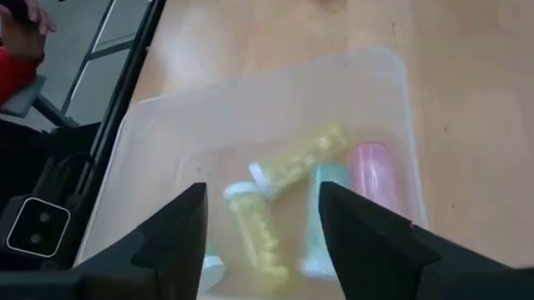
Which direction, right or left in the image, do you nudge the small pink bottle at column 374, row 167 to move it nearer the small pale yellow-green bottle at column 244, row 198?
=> left
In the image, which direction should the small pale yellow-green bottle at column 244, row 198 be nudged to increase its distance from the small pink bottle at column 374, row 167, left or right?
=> left
